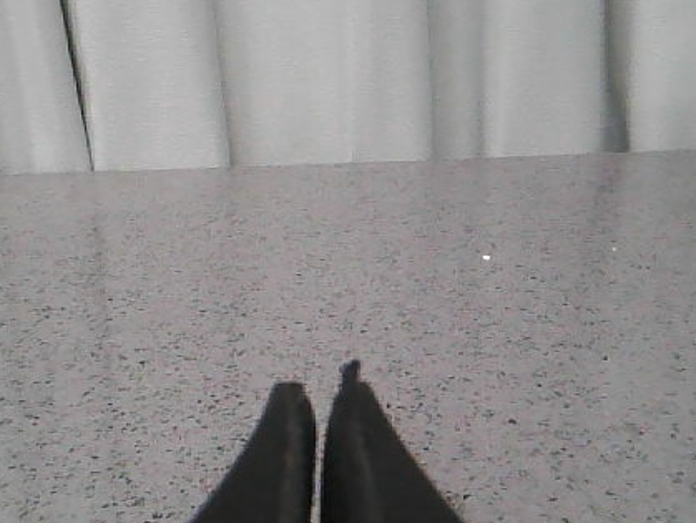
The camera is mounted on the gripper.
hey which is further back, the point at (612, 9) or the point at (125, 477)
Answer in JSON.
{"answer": "point at (612, 9)"}

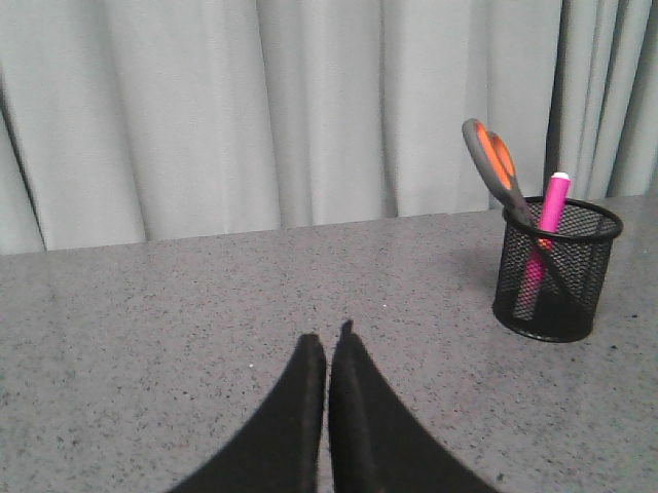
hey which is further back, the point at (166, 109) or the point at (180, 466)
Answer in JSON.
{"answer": "point at (166, 109)"}

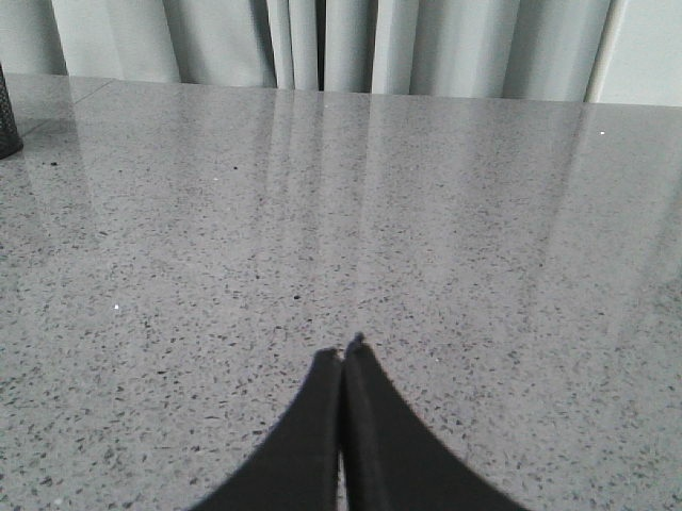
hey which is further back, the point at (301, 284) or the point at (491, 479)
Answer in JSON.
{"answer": "point at (301, 284)"}

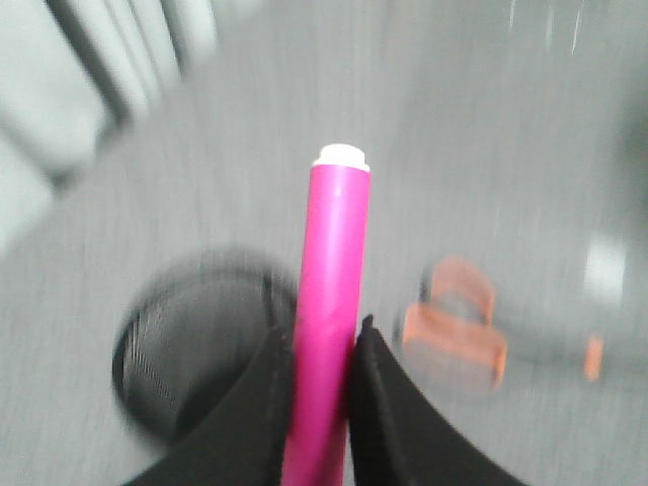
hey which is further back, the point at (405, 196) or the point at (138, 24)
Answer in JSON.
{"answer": "point at (138, 24)"}

